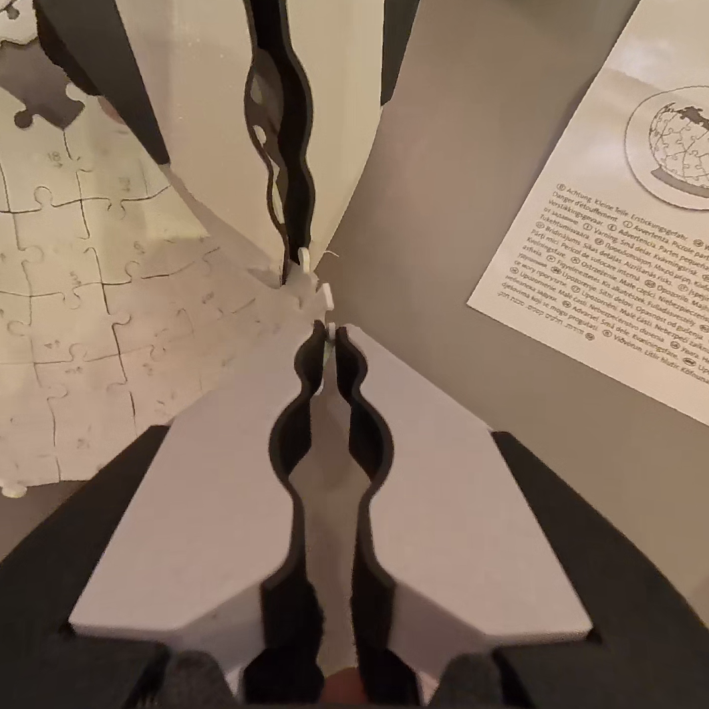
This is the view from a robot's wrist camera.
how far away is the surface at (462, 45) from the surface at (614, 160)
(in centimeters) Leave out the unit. 7.4
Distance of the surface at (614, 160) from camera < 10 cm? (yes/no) no
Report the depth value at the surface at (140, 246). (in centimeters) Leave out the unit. 19.1
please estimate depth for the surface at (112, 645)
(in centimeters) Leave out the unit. 5.9
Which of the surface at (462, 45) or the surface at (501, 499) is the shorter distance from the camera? surface at (501, 499)
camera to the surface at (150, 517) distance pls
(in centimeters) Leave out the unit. 7.5
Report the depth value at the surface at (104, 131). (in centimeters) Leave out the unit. 18.7
